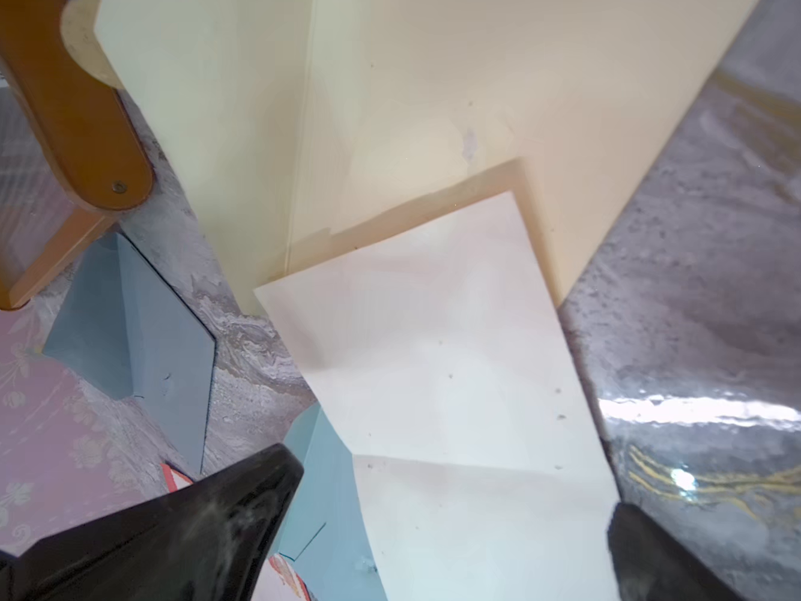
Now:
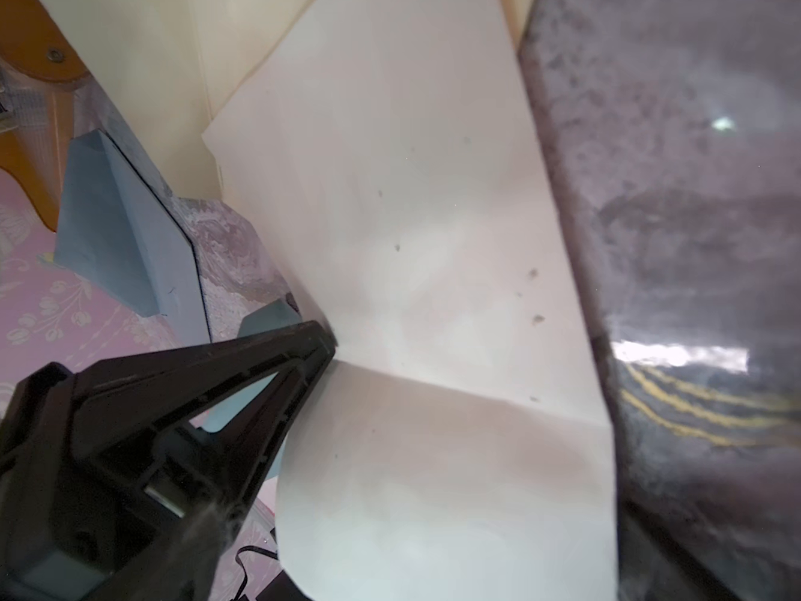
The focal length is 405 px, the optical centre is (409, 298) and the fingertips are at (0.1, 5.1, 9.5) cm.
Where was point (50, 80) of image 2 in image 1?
[106, 208]
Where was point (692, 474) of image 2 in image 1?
[674, 522]
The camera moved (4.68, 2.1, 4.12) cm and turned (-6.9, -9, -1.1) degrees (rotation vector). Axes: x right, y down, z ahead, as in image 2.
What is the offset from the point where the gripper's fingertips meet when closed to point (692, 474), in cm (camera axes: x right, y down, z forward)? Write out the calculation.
In image 1: (674, 522)
Lens distortion: small
With the camera's turn undone = (674, 522) rotated by (6.9, 9, 1.1) degrees = (751, 490)
Parallax in x = 751 - 692 = 59 px
Pixels from centre = 751 - 409 = 342 px
Depth = (focal length · move right - pixels from centre · move ahead) / parallax = (405 · 4.68 - 342 · 4.12) / 59 = (1895.4 - 1409.04) / 59 = 486.36 / 59 = 8.2 cm
Right of the camera ≈ 5.7 cm
Down from the camera ≈ 3.4 cm
From the fingertips = (right, down, depth) - fingertips = (5.7, 3.4, 8.2) - (0.1, 5.1, 9.5) = (5.6, -1.7, -1.3) cm
Between the fingers? no
